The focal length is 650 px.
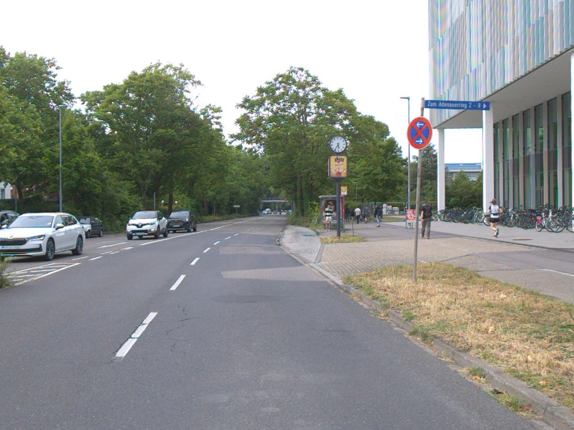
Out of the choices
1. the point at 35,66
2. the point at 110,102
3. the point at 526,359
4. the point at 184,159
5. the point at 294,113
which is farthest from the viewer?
the point at 294,113

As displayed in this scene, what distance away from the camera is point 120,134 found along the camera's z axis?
62.5 metres

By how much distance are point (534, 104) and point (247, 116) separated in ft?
109

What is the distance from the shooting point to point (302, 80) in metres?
69.2

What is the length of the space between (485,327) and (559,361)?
5.03 feet

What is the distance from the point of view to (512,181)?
52.5 metres

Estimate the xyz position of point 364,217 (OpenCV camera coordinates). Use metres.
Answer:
(7.83, 0.27, 66.42)

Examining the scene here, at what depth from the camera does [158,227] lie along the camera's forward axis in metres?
36.4

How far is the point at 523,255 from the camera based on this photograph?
19.8m

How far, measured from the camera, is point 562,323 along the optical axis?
830 cm

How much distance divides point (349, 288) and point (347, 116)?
2250 inches

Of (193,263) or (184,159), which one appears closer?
(193,263)

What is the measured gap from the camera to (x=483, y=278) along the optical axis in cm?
1357

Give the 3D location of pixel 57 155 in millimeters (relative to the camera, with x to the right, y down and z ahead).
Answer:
(-18102, -4484, 50902)

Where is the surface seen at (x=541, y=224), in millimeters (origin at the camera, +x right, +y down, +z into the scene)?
(12355, 419, 32279)

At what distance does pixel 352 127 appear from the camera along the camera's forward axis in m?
67.5

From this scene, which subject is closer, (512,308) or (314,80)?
(512,308)

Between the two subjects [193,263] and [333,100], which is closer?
[193,263]

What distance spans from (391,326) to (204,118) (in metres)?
54.5

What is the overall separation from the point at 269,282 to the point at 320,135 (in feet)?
170

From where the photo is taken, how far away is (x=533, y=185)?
47683 millimetres

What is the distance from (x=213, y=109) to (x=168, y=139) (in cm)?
525

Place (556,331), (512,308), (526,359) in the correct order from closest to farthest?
(526,359)
(556,331)
(512,308)
